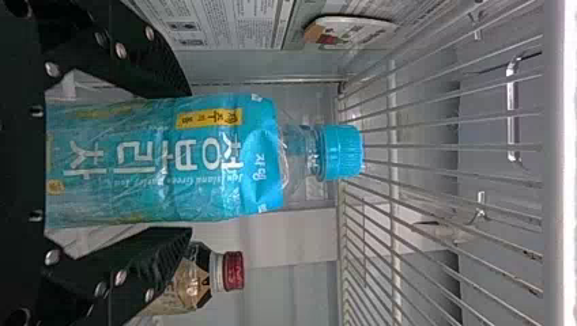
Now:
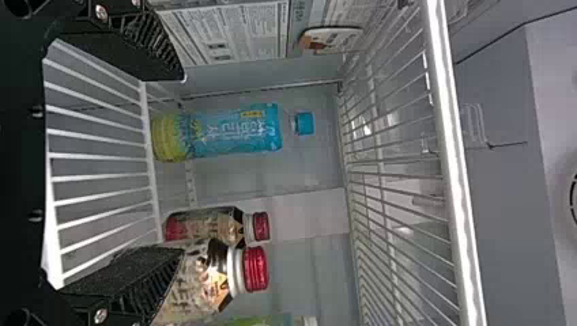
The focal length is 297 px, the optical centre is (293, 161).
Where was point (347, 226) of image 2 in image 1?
[335, 253]
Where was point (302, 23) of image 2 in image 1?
[315, 7]
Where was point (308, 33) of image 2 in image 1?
[320, 21]
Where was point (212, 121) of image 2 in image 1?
hidden
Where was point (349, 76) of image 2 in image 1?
[358, 77]
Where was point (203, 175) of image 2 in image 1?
hidden
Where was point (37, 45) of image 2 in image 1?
on the gripper
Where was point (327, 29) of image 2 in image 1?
[348, 18]
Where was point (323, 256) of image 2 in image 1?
[304, 284]
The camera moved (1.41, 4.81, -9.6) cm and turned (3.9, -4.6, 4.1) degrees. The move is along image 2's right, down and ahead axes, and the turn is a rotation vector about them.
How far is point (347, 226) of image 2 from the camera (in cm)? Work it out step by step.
Match in image 1: (335, 253)
Lens distortion: small
Corrected for the turn = (335, 253) rotated by (-3.9, 4.6, -4.1) degrees = (368, 273)
Shift in y = 273 - 226 = 47 px
Pixels from centre = 273 - 161 = 112 px
Depth = (focal length * move down - pixels from centre * move ahead) / shift = (297 * 4.81 - 112 * (-9.6)) / 47 = (1428.57 - (-1075.2)) / 47 = 2503.77 / 47 = 53.3 cm
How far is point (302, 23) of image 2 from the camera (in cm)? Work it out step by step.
Match in image 1: (315, 7)
Lens distortion: small
Corrected for the turn = (315, 7) rotated by (-3.9, 4.6, -4.1) degrees = (328, 29)
Shift in x = 328 - 302 = 26 px
Pixels from centre = 328 - 293 = 35 px
Depth = (focal length * move right - pixels from centre * move ahead) / shift = (297 * 1.41 - 35 * (-9.6)) / 26 = (418.77 - (-336)) / 26 = 754.77 / 26 = 29.0 cm
